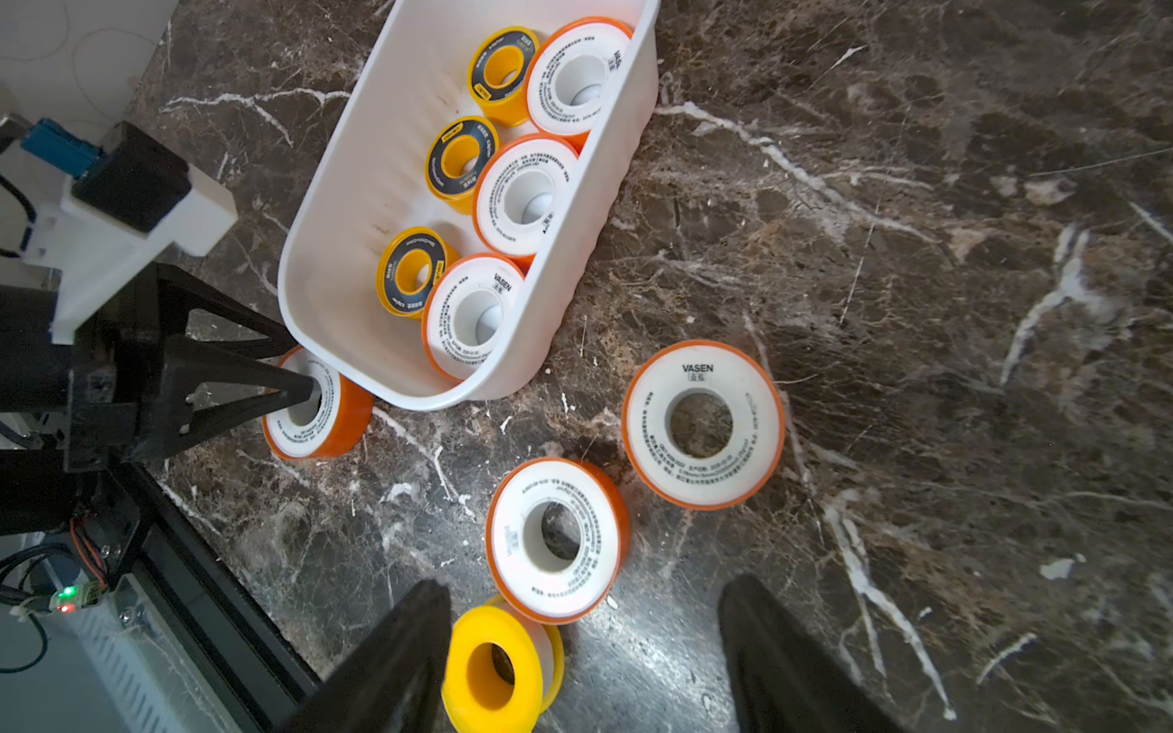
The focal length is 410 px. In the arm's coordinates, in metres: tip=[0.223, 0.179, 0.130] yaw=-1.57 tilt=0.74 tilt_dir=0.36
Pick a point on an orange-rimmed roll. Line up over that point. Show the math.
Orange-rimmed roll: pixel (556, 589)
Spot straight below the gripper: (660, 526)
Offset right in the image ~ -0.048 m
Offset up in the image ~ -0.026 m
Image right, in the arm's axes = (cos(yaw), sin(yaw)) = (cos(-1.57), sin(-1.57)) = (0.001, -1.000)
Image up, in the arm's axes = (-sin(yaw), cos(yaw)) = (1.000, 0.001)
Move = offset right * image right + offset up * image up = -0.048 * (0.001, -1.000) + (-0.026) * (1.000, 0.001) = (-0.026, 0.048) m
Goal = tip + move = (0.223, 0.179) + (-0.026, 0.048) = (0.197, 0.227) m
Length of the move = sqrt((-0.026)**2 + 0.048**2) = 0.055 m
Lined up before moving (within 0.02 m)? 0.055 >= 0.02, so no
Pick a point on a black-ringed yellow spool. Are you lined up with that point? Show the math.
Black-ringed yellow spool: pixel (462, 151)
Spot straight below the gripper: (660, 526)
Offset right in the image ~ -0.122 m
Offset up in the image ~ 0.217 m
Image right, in the arm's axes = (cos(yaw), sin(yaw)) = (cos(-1.57), sin(-1.57)) = (0.001, -1.000)
Image up, in the arm's axes = (-sin(yaw), cos(yaw)) = (1.000, 0.001)
Move = offset right * image right + offset up * image up = -0.122 * (0.001, -1.000) + 0.217 * (1.000, 0.001) = (0.217, 0.122) m
Goal = tip + move = (0.223, 0.179) + (0.217, 0.122) = (0.440, 0.301) m
Length of the move = sqrt(0.217**2 + 0.122**2) = 0.249 m
Lined up (within 0.02 m)? 0.249 >= 0.02, so no
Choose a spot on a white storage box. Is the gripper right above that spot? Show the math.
White storage box: pixel (368, 196)
Spot straight below the gripper: (660, 526)
Offset right in the image ~ -0.174 m
Offset up in the image ~ 0.182 m
Image right, in the arm's axes = (cos(yaw), sin(yaw)) = (cos(-1.57), sin(-1.57)) = (0.001, -1.000)
Image up, in the arm's axes = (-sin(yaw), cos(yaw)) = (1.000, 0.001)
Move = offset right * image right + offset up * image up = -0.174 * (0.001, -1.000) + 0.182 * (1.000, 0.001) = (0.182, 0.174) m
Goal = tip + move = (0.223, 0.179) + (0.182, 0.174) = (0.405, 0.353) m
Length of the move = sqrt(0.182**2 + 0.174**2) = 0.252 m
Lined up (within 0.02 m)? 0.252 >= 0.02, so no
